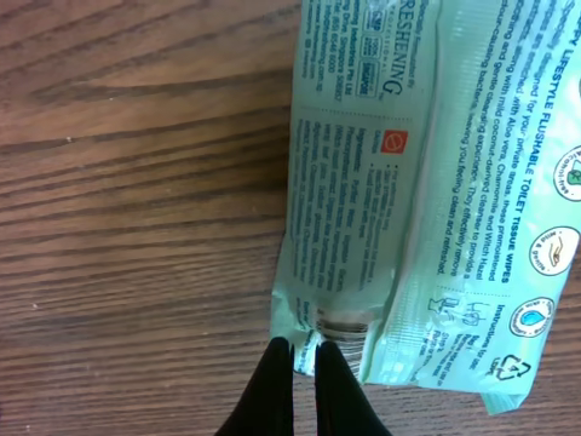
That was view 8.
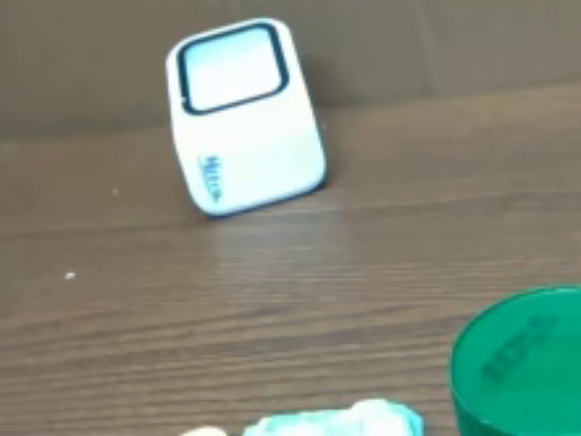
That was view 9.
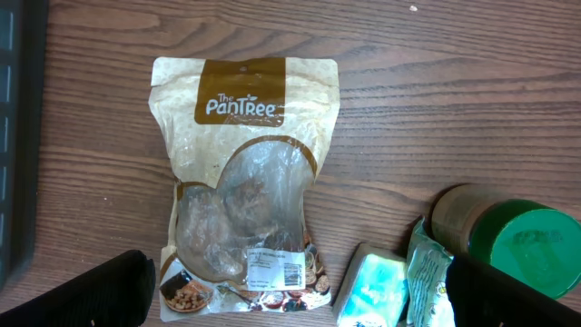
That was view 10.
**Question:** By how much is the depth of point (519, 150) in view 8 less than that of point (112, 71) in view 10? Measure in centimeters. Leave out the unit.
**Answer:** 17.9

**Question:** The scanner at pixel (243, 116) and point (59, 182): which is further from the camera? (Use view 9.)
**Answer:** point (59, 182)

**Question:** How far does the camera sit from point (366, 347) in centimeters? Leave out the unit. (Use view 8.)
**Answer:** 9.4

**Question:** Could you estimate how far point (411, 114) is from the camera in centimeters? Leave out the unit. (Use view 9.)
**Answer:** 62.2

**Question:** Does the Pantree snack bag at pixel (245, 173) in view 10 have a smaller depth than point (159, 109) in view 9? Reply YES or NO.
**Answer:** YES

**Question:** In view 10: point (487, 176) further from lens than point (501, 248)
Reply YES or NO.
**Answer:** YES

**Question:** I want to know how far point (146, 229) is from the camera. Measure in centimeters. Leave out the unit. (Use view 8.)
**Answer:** 12.9

